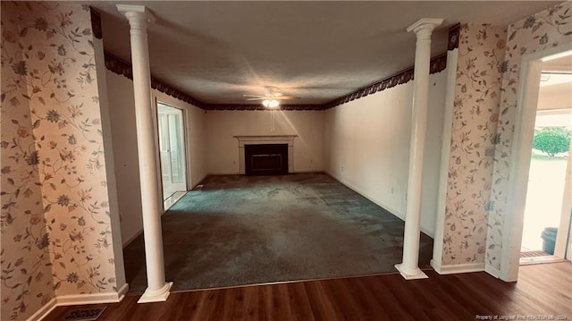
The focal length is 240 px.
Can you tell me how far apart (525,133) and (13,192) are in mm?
3652

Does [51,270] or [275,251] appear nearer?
[51,270]

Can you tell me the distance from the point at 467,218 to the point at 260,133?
5.69m

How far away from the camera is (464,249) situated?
2.21m

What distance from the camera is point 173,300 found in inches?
74.1

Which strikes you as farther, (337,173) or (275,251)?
(337,173)

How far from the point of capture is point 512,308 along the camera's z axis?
1764 millimetres

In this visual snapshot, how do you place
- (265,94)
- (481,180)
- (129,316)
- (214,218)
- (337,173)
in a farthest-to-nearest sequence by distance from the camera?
(337,173) > (265,94) > (214,218) > (481,180) > (129,316)

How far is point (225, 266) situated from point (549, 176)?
217 inches

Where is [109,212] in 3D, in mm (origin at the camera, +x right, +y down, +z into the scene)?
(-1317, 387, 1806)

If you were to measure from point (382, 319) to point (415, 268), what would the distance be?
72 cm

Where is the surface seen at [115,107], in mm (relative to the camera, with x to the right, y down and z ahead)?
(-1865, -578, 2650)

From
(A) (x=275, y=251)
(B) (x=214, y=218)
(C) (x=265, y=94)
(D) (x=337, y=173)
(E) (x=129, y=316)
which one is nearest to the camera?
(E) (x=129, y=316)

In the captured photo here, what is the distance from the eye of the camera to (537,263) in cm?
235

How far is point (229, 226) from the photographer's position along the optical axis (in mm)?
3311

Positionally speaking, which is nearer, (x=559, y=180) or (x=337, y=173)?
(x=559, y=180)

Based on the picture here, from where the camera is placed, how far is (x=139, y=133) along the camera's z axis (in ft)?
5.88

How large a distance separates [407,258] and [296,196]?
2.75 metres

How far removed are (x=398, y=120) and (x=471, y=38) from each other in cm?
170

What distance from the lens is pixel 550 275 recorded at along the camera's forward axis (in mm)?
2150

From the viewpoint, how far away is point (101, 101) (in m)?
1.75

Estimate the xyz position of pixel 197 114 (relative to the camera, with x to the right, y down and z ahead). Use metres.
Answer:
(-2.21, -1.13, 6.00)

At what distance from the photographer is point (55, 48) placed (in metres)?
1.65
